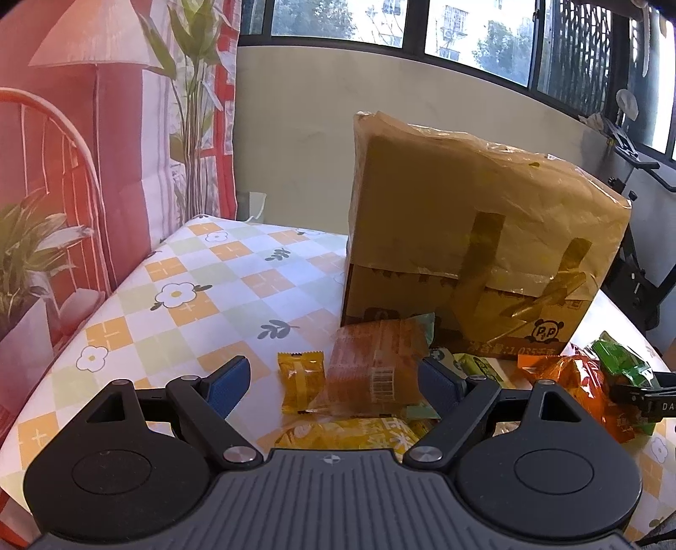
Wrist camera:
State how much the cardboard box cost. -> Can't tell from the photo.
What depth does the camera see the tall taped cardboard box near (464, 253) at? -> about 0.264 m
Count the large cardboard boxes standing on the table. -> There is one large cardboard box on the table.
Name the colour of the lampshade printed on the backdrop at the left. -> The lampshade is a pale pinkish-peach colour.
